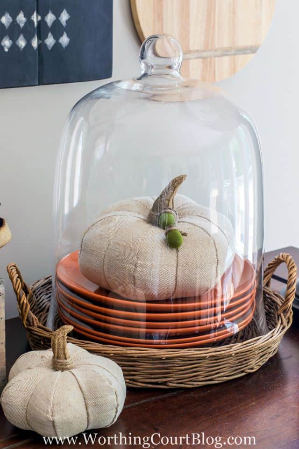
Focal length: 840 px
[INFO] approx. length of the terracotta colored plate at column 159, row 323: 208 millimetres.
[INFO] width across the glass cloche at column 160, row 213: 245 millimetres.
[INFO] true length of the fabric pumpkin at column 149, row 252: 172 millimetres.
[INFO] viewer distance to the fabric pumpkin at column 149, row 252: 916 millimetres.
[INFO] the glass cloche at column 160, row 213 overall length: 365 millimetres.
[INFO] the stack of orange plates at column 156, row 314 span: 220 millimetres.
